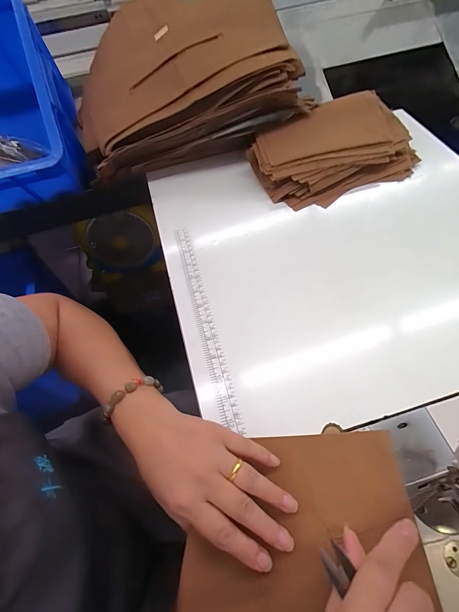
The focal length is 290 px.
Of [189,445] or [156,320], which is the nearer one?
[189,445]

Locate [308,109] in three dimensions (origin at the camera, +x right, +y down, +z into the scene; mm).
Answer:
(135, -337, 499)

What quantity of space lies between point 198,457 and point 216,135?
493mm

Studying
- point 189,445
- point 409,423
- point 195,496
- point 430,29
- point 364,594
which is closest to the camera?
point 364,594

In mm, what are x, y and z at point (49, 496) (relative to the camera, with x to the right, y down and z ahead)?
(-148, 158, 240)

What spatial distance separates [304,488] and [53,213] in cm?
64.4

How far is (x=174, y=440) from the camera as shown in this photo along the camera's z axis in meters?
0.267

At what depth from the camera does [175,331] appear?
3.246ft

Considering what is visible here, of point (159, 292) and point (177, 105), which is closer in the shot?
point (177, 105)

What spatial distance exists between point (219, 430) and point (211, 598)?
0.128m

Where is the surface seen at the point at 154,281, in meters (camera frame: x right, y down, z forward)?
(-0.238, -0.076, 0.923)

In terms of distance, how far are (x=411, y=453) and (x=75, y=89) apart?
0.949 meters

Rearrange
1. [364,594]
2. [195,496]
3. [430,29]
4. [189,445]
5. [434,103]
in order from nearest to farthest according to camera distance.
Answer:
[364,594]
[195,496]
[189,445]
[430,29]
[434,103]

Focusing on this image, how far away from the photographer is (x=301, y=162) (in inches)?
18.20

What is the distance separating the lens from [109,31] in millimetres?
635

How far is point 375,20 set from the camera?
2.562ft

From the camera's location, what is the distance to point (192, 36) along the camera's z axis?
1.609ft

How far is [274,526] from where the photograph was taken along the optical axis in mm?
246

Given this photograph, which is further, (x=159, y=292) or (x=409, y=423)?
(x=159, y=292)

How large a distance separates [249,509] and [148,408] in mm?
130

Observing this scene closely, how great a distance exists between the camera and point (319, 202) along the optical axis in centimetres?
47.7

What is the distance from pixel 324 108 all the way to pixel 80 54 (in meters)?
0.604

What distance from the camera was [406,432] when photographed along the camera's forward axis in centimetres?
29.7
